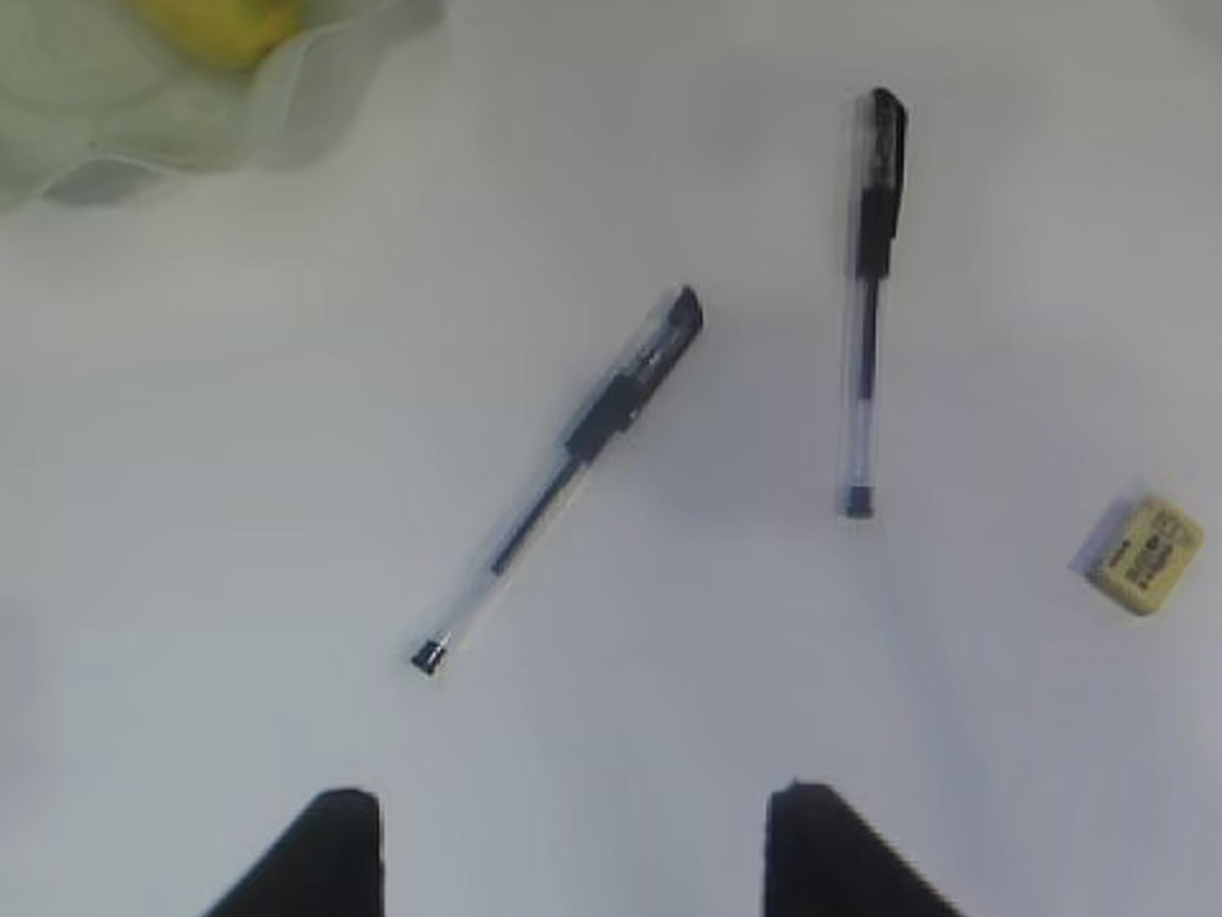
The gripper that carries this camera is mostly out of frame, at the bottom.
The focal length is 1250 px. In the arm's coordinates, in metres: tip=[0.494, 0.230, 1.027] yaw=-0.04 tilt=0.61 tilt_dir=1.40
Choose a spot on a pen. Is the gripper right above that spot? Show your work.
Pen: pixel (673, 327)
Where the gripper would land: (483, 856)
Error right in the image ~ 0.057 m
Error up in the image ~ 0.166 m
Image right, in the arm's axes = (cos(yaw), sin(yaw)) = (cos(-0.04), sin(-0.04)) = (0.999, -0.040)
Image up, in the arm's axes = (-sin(yaw), cos(yaw)) = (0.040, 0.999)
Move = error right * image right + error up * image up = 0.057 * (0.999, -0.040) + 0.166 * (0.040, 0.999) = (0.064, 0.164) m
Target = tip + move = (0.494, 0.230) + (0.064, 0.164) = (0.558, 0.394) m
Length of the move = sqrt(0.064**2 + 0.164**2) = 0.176 m
Lined up (within 0.02 m)? 0.176 >= 0.02, so no
